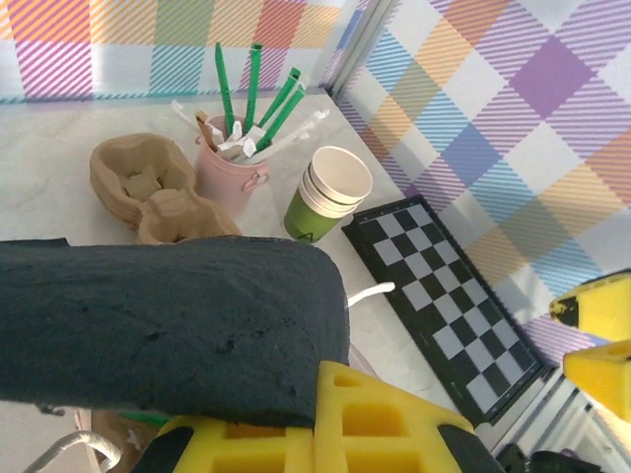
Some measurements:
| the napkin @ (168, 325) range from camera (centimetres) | 7.0 |
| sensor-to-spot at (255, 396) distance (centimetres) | 6.6 |
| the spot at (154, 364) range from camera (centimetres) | 6.7 |
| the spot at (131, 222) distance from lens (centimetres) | 44.7 |
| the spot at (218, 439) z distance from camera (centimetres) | 6.0 |
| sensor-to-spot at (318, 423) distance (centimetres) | 6.4 |
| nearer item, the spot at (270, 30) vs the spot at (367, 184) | spot at (367, 184) |
